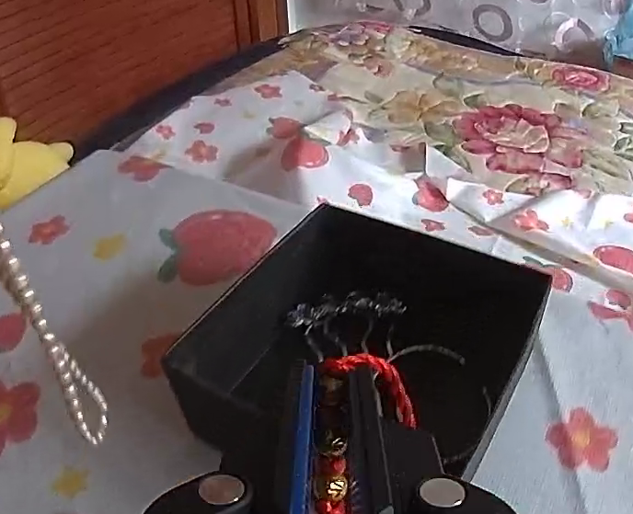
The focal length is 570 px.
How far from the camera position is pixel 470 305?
0.273 metres

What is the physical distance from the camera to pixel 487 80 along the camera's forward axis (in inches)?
47.84

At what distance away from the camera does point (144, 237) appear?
385mm

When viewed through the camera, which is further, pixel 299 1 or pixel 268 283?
pixel 299 1

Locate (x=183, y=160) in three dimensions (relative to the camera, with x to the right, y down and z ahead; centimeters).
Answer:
(-21.1, -15.2, 87.4)

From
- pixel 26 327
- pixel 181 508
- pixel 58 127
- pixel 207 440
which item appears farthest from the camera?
pixel 58 127

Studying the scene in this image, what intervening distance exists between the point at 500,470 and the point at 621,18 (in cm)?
195.4

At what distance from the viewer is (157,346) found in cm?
30.8

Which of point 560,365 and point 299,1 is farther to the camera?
point 299,1

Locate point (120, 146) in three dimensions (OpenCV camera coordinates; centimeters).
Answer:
(-32.9, -18.3, 90.2)

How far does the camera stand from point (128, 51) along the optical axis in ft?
3.478

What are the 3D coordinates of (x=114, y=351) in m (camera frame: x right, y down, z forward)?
(-0.114, 0.054, 0.305)

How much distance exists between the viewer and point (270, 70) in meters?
1.179

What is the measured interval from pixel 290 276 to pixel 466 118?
909 millimetres

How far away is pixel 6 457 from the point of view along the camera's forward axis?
24.9 cm

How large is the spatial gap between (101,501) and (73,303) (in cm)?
14.5

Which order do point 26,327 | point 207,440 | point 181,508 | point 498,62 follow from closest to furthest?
point 181,508 → point 207,440 → point 26,327 → point 498,62

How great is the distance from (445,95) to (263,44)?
47.2cm

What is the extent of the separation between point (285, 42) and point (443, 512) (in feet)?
4.566

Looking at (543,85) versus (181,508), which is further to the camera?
(543,85)

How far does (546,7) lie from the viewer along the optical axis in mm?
1763

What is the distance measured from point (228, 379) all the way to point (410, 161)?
732mm

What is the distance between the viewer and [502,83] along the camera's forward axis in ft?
3.935
